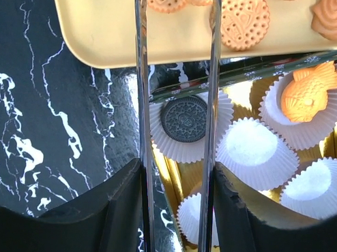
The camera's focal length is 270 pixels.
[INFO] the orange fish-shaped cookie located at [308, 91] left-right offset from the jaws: Right by 10.7 cm.
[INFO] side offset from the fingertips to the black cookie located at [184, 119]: Right by 0.4 cm.
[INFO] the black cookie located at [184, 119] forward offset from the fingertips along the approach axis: 8.5 cm.
